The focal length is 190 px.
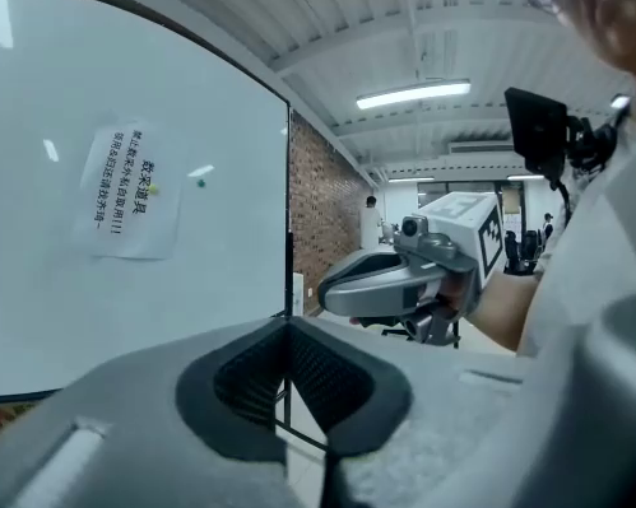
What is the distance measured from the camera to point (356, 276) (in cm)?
16.5

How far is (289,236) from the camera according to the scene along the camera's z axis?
29.16 inches

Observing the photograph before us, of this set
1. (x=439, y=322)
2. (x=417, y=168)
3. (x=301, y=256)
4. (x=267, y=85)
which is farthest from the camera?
(x=417, y=168)

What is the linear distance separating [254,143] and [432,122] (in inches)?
124.48

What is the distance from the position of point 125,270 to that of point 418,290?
18.67 inches

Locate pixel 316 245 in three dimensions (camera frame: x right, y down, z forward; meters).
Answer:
(-0.014, -0.111, 2.422)

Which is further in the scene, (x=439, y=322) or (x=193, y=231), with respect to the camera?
(x=193, y=231)

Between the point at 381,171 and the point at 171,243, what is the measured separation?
502.2cm

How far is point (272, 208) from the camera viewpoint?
2.117 feet

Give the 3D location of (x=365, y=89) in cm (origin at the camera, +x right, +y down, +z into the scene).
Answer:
(68.2, -207.1, 194.8)

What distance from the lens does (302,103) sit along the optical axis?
1.881m

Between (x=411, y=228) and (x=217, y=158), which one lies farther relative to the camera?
(x=217, y=158)

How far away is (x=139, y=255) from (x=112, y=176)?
0.170 meters

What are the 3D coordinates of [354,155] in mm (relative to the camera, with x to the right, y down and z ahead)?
(934, -2309, 4229)

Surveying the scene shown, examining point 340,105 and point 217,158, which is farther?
point 340,105

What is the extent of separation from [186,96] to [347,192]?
3.422m

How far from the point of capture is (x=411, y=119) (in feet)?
8.093

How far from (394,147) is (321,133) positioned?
2218 millimetres

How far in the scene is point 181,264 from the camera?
38.3 cm

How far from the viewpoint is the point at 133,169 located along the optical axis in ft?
0.839

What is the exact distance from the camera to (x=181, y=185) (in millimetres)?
358

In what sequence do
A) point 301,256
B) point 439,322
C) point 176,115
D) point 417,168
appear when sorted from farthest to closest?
point 417,168 > point 301,256 > point 176,115 > point 439,322

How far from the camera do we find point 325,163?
8.396 ft
